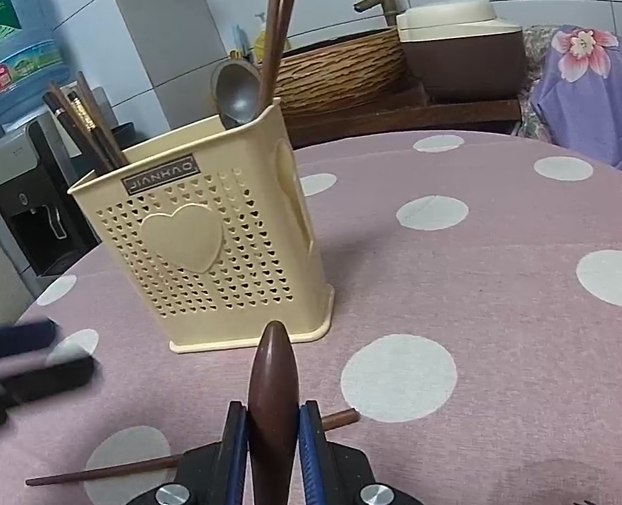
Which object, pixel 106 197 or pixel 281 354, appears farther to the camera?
pixel 106 197

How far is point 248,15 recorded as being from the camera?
1.155m

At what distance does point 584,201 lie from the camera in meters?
0.344

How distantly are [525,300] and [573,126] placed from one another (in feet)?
1.722

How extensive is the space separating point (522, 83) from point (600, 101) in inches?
6.07

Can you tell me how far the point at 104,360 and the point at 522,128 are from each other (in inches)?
29.44

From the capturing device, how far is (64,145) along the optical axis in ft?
2.799

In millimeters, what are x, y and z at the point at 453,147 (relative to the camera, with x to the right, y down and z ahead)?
(188, -141, 528)

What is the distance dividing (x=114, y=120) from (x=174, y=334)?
0.929 metres

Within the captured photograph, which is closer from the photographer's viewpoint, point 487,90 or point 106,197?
point 106,197

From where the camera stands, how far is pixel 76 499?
212 millimetres

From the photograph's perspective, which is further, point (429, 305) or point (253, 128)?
point (429, 305)

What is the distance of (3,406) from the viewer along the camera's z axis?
0.324 feet

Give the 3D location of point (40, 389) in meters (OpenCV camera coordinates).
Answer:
(-0.094, 0.045, 0.120)

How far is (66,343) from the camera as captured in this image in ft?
1.267

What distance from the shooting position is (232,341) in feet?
1.003

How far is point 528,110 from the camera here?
669mm
